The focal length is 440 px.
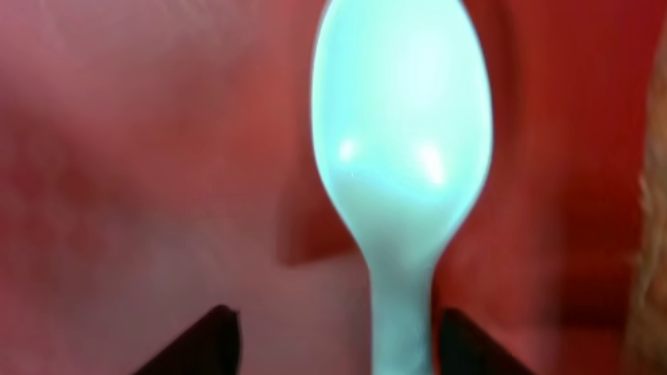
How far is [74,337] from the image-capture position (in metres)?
0.145

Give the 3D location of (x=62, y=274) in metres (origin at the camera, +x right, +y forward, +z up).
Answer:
(-0.084, 0.136, -0.027)

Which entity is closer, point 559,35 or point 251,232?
point 559,35

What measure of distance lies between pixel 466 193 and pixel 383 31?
3.3cm

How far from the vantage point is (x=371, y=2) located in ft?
0.233

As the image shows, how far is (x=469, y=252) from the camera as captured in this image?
0.312 ft

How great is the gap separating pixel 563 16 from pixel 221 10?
6.6 cm

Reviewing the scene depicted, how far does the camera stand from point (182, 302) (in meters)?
0.125

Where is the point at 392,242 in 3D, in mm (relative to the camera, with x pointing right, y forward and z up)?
(12, 88, -11)

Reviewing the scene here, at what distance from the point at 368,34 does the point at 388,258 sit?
0.044m

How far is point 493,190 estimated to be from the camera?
0.089 meters

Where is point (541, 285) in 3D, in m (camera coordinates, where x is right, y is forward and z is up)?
(0.044, 0.093, -0.021)

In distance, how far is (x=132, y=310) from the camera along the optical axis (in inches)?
5.22

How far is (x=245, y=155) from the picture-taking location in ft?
0.335

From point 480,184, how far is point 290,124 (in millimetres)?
42

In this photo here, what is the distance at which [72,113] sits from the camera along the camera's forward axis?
4.43 inches

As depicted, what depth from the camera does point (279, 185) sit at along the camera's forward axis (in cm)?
10.3

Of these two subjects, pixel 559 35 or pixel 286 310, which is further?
pixel 286 310

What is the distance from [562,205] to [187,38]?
8.6cm

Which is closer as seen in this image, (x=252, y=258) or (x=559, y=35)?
(x=559, y=35)

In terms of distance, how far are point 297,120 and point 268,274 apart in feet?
0.137
